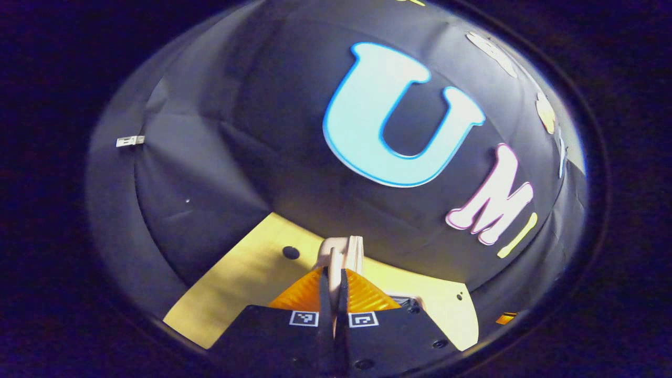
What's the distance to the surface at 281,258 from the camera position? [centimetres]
The depth is 45.0 centimetres.
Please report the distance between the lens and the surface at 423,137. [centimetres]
28.7 centimetres, roughly.
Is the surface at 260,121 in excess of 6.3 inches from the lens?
Yes
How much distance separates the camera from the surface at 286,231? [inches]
I'd say 21.7 inches.
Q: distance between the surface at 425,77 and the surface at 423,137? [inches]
Somewhere around 5.6 inches.
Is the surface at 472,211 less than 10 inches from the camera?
No
